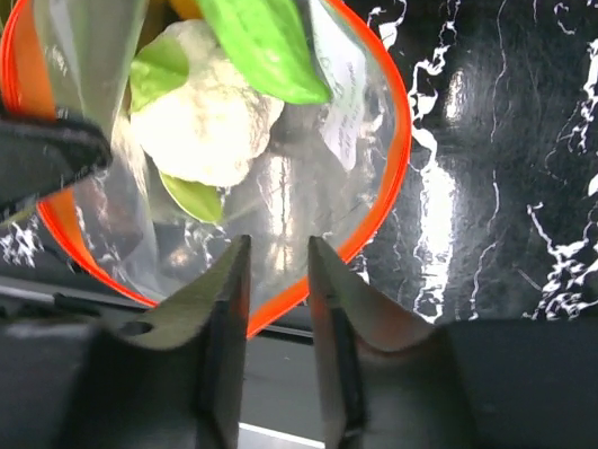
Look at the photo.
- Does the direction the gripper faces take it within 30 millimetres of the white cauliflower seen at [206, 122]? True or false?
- False.
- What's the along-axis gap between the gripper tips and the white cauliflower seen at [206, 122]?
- Counting only the direction the gripper points, the white cauliflower seen at [206, 122] is ahead of the jaw tips by 0.131 metres.
